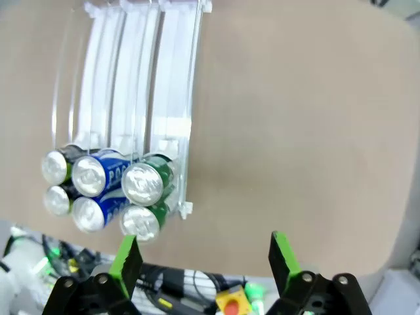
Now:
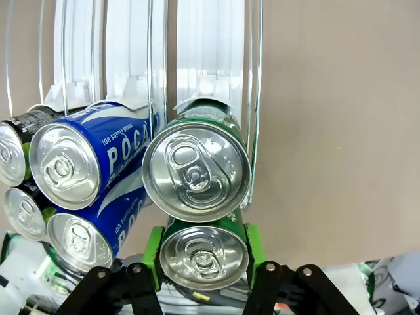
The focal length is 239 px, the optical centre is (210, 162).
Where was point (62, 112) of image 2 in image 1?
[86, 150]
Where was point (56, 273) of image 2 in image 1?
[50, 274]
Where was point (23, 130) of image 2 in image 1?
[67, 156]
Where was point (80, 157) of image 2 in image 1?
[97, 173]
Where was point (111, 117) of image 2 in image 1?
[112, 158]
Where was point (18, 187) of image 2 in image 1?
[58, 185]
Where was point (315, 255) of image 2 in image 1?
[242, 265]
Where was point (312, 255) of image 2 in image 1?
[240, 265]
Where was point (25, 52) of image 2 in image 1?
[59, 105]
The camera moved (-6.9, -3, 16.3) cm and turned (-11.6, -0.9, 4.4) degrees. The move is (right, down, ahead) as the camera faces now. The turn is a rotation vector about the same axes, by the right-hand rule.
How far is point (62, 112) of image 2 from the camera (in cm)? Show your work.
In image 1: (86, 150)
Lens distortion: too large to triangulate
Depth ≈ 18.0 cm
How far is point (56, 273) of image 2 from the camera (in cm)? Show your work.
In image 1: (50, 274)
Lens distortion: too large to triangulate
Depth ≈ 50.8 cm
